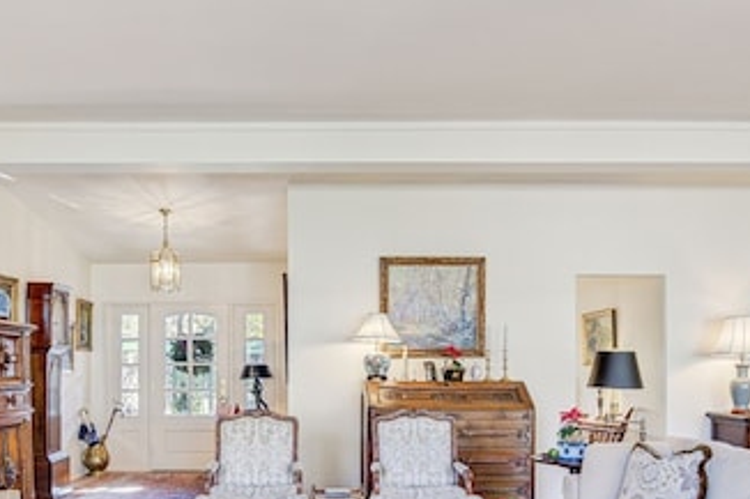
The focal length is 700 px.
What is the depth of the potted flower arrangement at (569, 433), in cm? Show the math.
Edge pixels: (576, 407), (567, 465)
Physical size: about 38.9 cm
Size in the image = sqrt((576 - 567)^2 + (465 - 407)^2) = 59 px
Distance = focal length * physical size / size in the image = 700 * 38.9 / 59 = 461.5 cm
